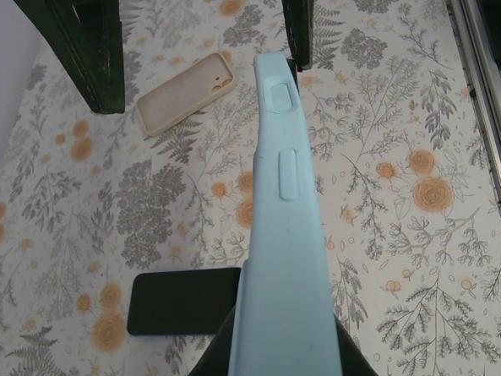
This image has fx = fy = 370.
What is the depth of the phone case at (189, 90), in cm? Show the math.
True size ≈ 15.3 cm
Edge pixels: (141, 120), (229, 67)
Size in the image = √((229 - 141)² + (120 - 67)²) = 103 px
Distance from the camera = focal length · true size / size in the image = 370 · 15.3 / 103 = 55.0 cm
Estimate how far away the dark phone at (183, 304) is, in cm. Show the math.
True size ≈ 6.9 cm
Edge pixels: (183, 270), (184, 334)
Size in the image = √((184 - 183)² + (334 - 270)²) = 64 px
Distance from the camera = focal length · true size / size in the image = 370 · 6.9 / 64 = 39.9 cm
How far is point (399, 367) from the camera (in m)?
0.34
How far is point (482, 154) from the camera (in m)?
0.39
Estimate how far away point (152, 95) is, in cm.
55.8
